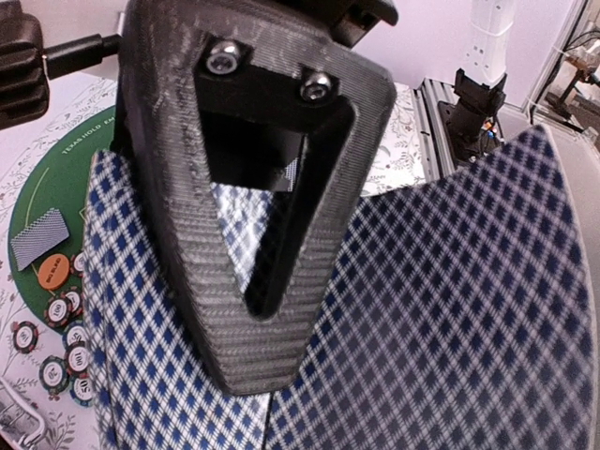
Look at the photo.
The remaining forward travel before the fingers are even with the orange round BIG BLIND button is 18 cm.
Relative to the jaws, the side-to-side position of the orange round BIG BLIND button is 30 cm left.
